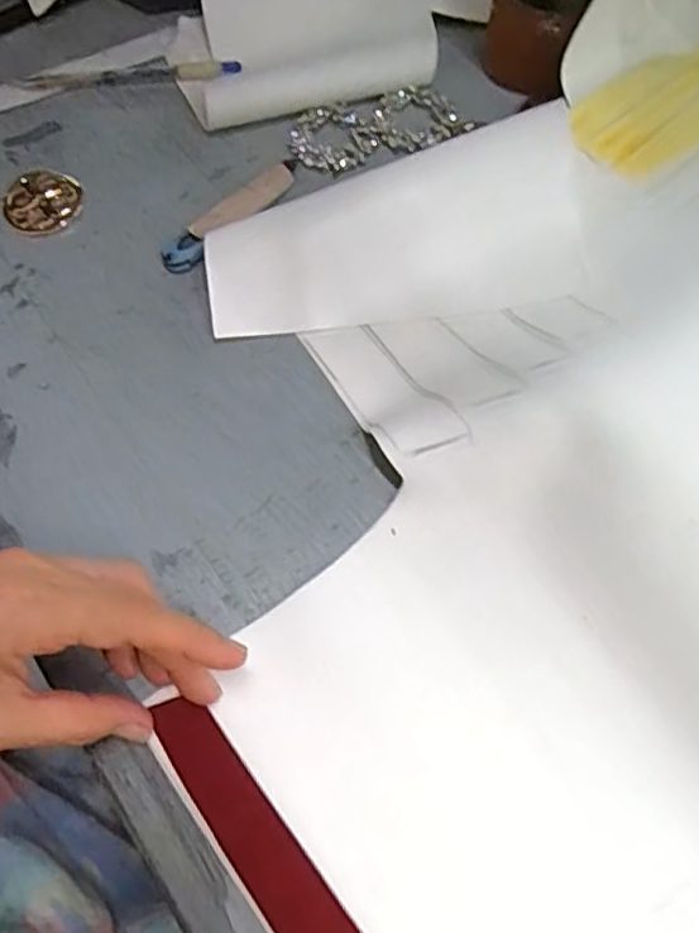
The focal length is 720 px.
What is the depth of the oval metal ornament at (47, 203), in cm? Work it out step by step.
Edges: (1, 202), (83, 202)
Actual size ≈ 4.9 cm
Size in the image = 83 − 1 = 82 px
Depth = focal length × actual size ÷ size in the image = 720 × 4.9 ÷ 82 = 43.0 cm
